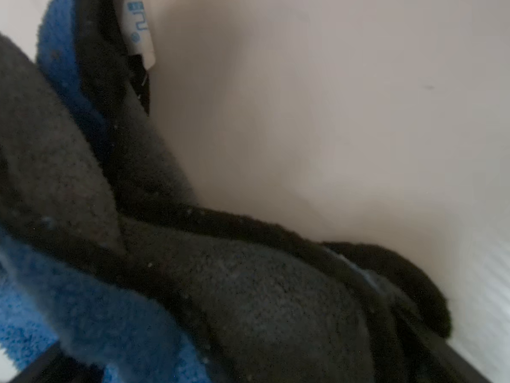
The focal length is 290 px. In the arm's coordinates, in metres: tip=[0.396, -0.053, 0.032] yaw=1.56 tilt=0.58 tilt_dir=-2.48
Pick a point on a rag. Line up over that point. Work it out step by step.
Rag: at (105, 325)
Going straight down, the gripper lands at: (273, 292)
Offset right in the picture ≈ -0.012 m
Offset up in the picture ≈ 0.021 m (measured parallel to the ground, though from here the point appears below the landing spot)
Picture right, in the arm's axes = (cos(yaw), sin(yaw)) = (cos(1.56), sin(1.56)) = (0.011, 1.000)
Picture up, in the arm's axes = (-sin(yaw), cos(yaw)) = (-1.000, 0.011)
Move = offset right × picture right + offset up × picture up = -0.012 × (0.011, 1.000) + 0.021 × (-1.000, 0.011) = (-0.021, -0.012) m
Target = tip + move = (0.396, -0.053) + (-0.021, -0.012) = (0.375, -0.065) m
Distance to move = √((-0.021)² + (-0.012)²) = 0.024 m
Lined up to begin with (within 0.02 m)? 0.024 ≥ 0.02, so no
